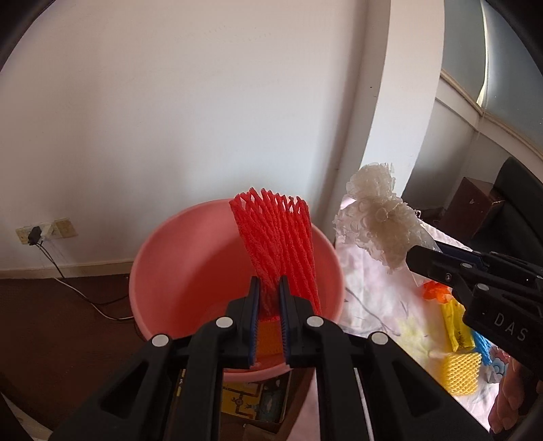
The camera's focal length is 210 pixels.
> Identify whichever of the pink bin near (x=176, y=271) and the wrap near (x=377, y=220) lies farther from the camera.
pink bin
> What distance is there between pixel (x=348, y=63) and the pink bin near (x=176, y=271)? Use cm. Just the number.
66.3
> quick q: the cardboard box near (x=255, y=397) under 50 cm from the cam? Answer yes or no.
Yes.
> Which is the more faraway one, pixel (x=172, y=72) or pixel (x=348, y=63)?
pixel (x=348, y=63)
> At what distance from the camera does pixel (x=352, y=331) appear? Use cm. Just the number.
18.3
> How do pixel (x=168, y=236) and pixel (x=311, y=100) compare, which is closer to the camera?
pixel (x=168, y=236)
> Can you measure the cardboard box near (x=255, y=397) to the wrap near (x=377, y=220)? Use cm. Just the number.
34.4
